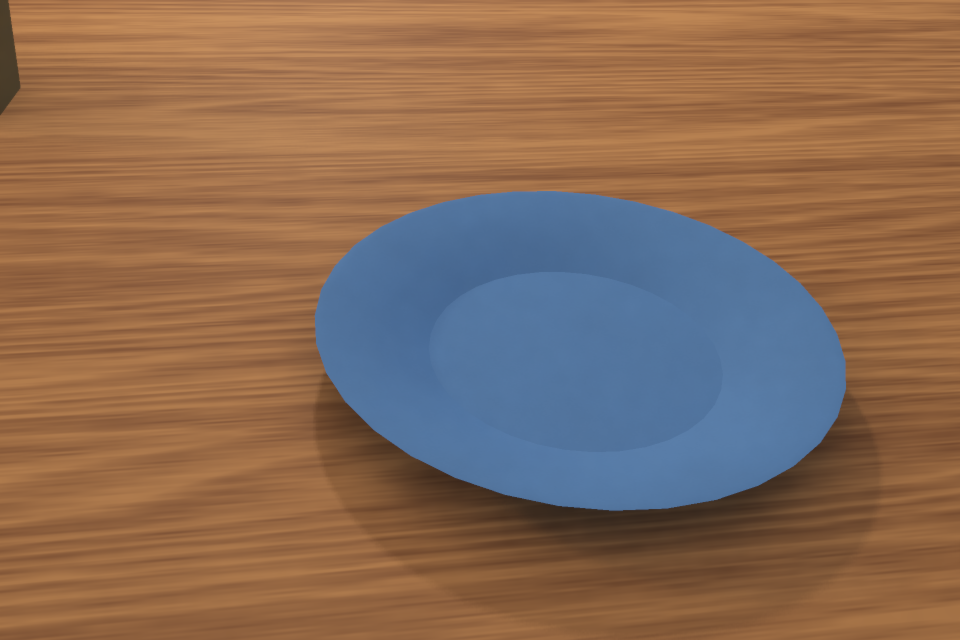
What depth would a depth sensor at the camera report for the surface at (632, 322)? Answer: 475 mm
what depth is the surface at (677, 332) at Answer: 472 mm
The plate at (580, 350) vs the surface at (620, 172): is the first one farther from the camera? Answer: no
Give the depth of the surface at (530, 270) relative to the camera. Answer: 497 mm
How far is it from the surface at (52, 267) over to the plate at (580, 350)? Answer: 196 mm
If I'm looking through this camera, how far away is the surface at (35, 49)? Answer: 629 mm
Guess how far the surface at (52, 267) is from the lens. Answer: 482 mm
